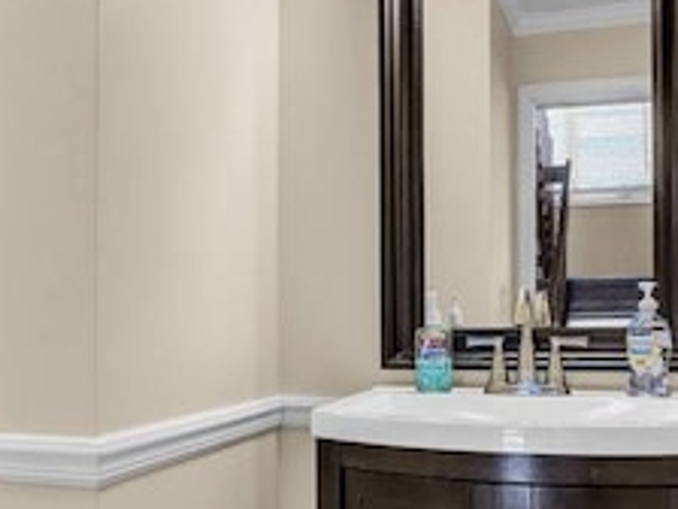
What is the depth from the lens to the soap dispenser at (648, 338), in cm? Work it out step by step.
Edge pixels: (648, 280), (648, 395)
Real size across the line of sight ≈ 22.7 cm
Size in pixels = 395 - 280 = 115 px
Focal length ≈ 860 px
Depth = focal length · real size / size in pixels = 860 · 22.7 / 115 = 169.8 cm
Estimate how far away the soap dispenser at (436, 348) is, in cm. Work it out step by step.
Edge pixels: (433, 291), (433, 392)
Real size across the line of sight ≈ 21.6 cm
Size in pixels = 392 - 291 = 101 px
Depth = focal length · real size / size in pixels = 860 · 21.6 / 101 = 183.9 cm
